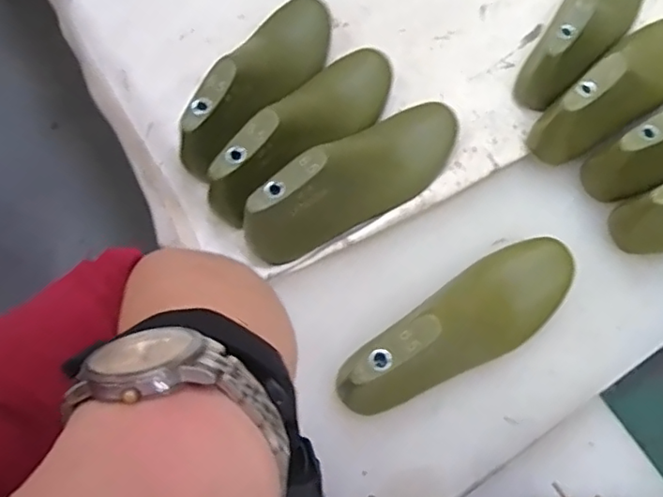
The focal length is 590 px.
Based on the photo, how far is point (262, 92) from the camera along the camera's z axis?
0.559m

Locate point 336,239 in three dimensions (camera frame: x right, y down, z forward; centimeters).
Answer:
(0.5, -0.8, 55.0)

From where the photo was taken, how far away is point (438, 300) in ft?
1.591

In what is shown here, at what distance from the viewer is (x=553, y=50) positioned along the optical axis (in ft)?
1.839

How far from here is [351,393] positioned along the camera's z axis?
1.474 ft

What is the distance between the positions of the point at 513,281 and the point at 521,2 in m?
0.367

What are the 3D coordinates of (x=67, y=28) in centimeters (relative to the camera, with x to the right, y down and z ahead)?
(-29.7, -24.9, 68.2)

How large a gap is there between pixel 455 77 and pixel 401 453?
15.79 inches

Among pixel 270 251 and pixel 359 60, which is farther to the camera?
pixel 359 60

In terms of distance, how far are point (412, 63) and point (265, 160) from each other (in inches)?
9.01

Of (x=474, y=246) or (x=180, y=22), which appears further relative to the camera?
(x=180, y=22)

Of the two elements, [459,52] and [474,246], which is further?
[459,52]

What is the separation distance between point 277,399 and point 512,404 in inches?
14.96

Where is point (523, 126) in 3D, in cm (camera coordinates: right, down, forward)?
(20.2, -12.9, 60.8)

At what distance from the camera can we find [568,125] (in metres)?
0.533

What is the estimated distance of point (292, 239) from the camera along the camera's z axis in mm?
528

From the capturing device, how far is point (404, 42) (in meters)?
0.660

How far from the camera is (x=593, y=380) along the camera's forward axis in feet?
1.687

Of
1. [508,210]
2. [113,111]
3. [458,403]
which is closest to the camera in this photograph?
[458,403]

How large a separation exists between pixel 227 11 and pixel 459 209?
34.4 cm

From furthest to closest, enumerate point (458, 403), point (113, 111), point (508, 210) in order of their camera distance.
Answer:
point (113, 111) → point (508, 210) → point (458, 403)

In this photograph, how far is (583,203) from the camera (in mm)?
577

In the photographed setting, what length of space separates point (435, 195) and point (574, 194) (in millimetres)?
143
